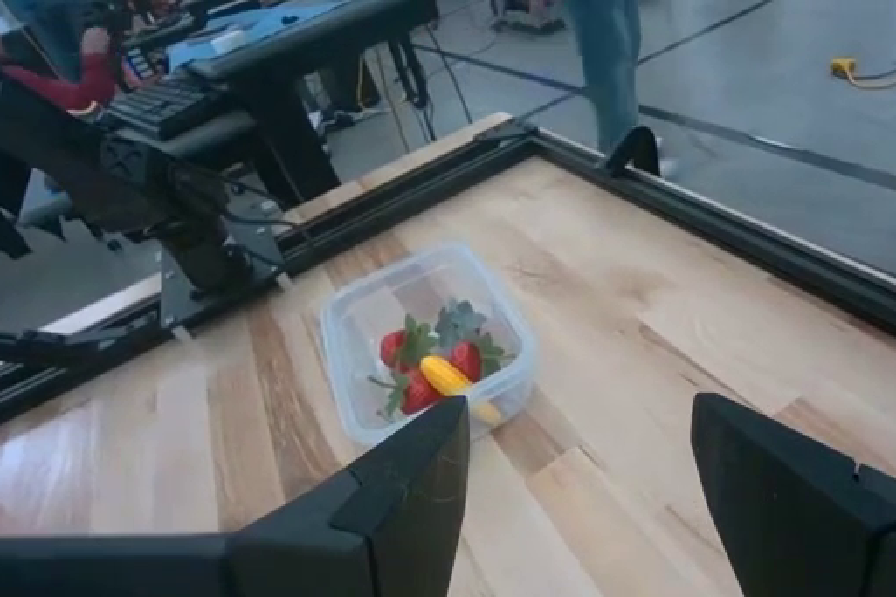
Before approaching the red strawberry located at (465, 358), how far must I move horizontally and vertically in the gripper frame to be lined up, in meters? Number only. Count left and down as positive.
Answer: 0.051, 0.098
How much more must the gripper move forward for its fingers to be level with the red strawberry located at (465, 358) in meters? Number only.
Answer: 0.239
